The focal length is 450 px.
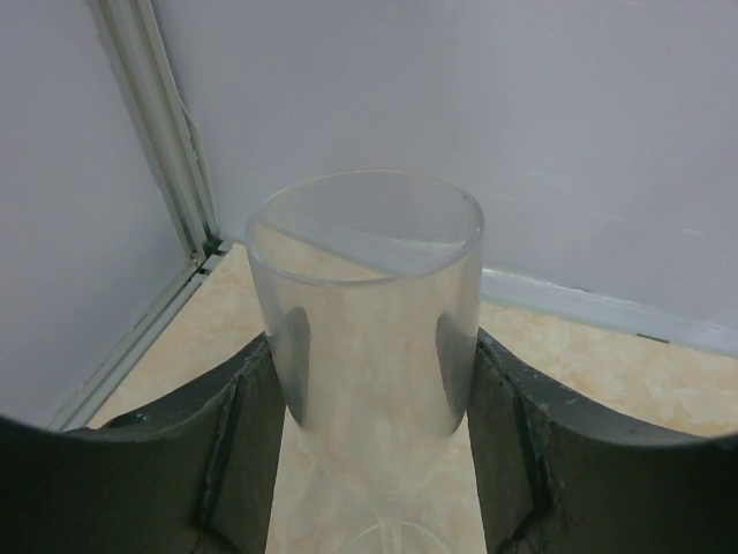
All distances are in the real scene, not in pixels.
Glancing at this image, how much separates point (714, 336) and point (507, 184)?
22.5cm

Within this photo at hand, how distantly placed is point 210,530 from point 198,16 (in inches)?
15.16

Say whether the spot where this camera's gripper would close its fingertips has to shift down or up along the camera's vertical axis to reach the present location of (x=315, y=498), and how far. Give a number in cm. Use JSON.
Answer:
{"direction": "down", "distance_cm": 12.2}

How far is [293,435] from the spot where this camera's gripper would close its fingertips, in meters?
0.201

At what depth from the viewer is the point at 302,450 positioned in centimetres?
31.0

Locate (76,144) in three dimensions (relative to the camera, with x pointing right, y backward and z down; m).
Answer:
(-0.227, -0.339, -0.101)

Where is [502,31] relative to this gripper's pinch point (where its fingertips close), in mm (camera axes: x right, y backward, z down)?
(83, -145, -181)

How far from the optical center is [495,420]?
0.101 metres

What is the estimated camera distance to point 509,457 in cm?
9.1

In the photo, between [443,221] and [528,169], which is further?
[528,169]

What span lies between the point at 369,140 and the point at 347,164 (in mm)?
34

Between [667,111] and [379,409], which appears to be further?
[667,111]

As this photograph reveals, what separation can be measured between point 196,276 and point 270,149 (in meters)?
0.151

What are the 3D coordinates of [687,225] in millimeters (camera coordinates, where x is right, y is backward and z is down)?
(242, -344, -40)

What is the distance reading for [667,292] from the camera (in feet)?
1.271

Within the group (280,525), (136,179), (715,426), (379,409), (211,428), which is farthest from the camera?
(136,179)

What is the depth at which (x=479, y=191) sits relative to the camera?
38.0 centimetres

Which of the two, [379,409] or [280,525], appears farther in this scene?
[280,525]

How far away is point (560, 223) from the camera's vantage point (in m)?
0.377

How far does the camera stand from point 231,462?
8.6cm

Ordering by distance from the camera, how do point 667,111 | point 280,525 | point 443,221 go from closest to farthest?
point 443,221 < point 280,525 < point 667,111

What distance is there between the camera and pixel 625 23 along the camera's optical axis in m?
0.271

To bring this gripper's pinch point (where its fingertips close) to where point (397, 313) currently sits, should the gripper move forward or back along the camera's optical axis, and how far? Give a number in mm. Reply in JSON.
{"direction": "back", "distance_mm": 51}

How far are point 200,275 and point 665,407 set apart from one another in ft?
1.399

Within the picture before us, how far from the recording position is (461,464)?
0.304m

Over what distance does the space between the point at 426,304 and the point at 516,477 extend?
0.128 ft

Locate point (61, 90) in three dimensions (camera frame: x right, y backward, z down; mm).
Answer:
(-224, -318, -134)
